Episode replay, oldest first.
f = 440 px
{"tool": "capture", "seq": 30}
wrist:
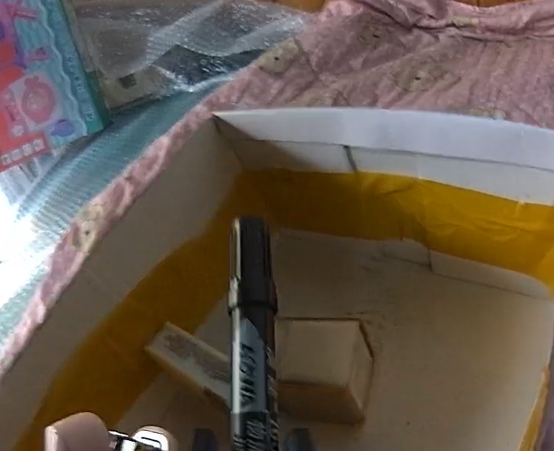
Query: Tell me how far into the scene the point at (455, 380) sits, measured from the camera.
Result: The point at (455, 380) is at a depth of 22.6 cm.
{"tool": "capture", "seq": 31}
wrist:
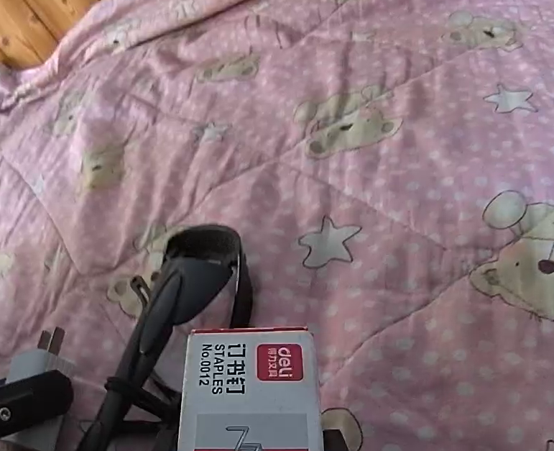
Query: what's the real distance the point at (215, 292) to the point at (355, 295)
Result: Straight-line distance, the point at (215, 292) to the point at (355, 295): 5.2 cm.
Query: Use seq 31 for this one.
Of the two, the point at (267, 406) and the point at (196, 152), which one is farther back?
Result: Of the point at (267, 406) and the point at (196, 152), the one sitting further away is the point at (196, 152).
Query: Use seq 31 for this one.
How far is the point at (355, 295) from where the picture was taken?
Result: The point at (355, 295) appears at a camera distance of 16.1 cm.
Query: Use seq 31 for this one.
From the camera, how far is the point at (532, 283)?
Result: The point at (532, 283) appears at a camera distance of 13.9 cm.
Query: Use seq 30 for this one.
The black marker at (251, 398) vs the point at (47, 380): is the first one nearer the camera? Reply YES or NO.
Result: YES.
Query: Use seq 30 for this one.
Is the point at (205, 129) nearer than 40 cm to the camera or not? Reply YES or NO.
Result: YES.
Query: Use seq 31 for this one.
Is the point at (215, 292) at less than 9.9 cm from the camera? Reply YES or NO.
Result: NO.
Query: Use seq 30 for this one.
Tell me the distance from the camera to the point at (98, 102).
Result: The range from the camera to the point at (98, 102) is 74.0 cm.
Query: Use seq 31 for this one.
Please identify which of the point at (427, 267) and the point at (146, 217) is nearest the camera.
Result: Checking the point at (427, 267) against the point at (146, 217), the one with less depth is the point at (427, 267).
